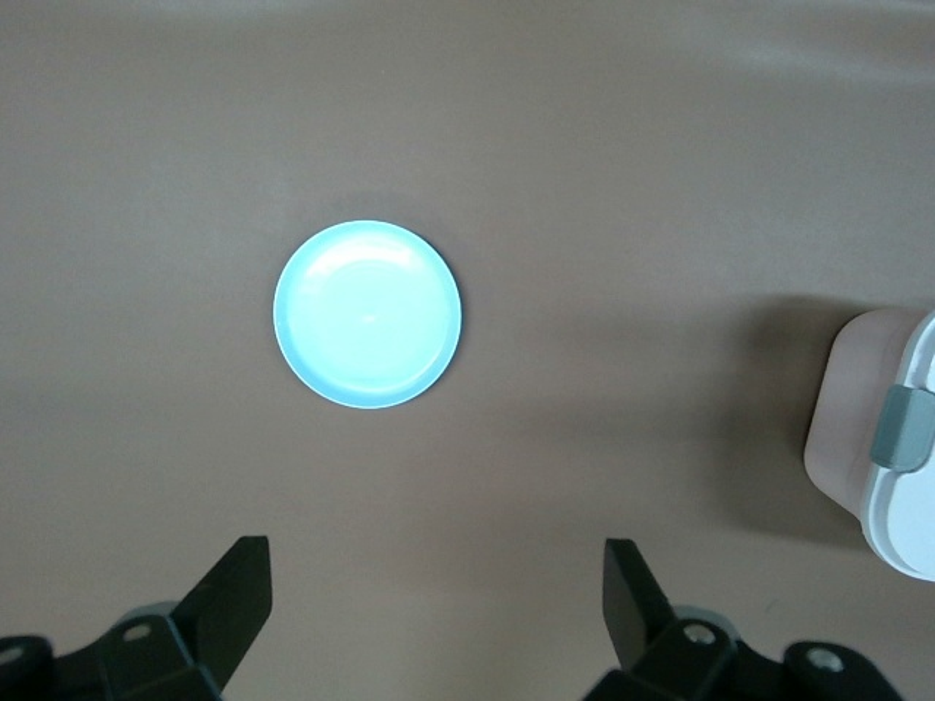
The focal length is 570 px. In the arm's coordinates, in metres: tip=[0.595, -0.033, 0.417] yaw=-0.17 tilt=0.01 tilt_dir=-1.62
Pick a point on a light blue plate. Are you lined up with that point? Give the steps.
Light blue plate: at (368, 303)
Spot straight below the gripper: (462, 375)
Offset right in the picture ≈ -0.091 m
Offset up in the picture ≈ 0.077 m
Picture right, in the arm's axes = (cos(yaw), sin(yaw)) = (cos(-0.17), sin(-0.17)) = (0.986, -0.169)
Picture up, in the arm's axes = (-sin(yaw), cos(yaw)) = (0.169, 0.986)
Move = offset right × picture right + offset up × picture up = -0.091 × (0.986, -0.169) + 0.077 × (0.169, 0.986) = (-0.077, 0.091) m
Goal = tip + move = (0.595, -0.033) + (-0.077, 0.091) = (0.518, 0.058) m
Length of the move = √((-0.077)² + 0.091²) = 0.119 m
Lined up (within 0.02 m)? 0.119 ≥ 0.02, so no
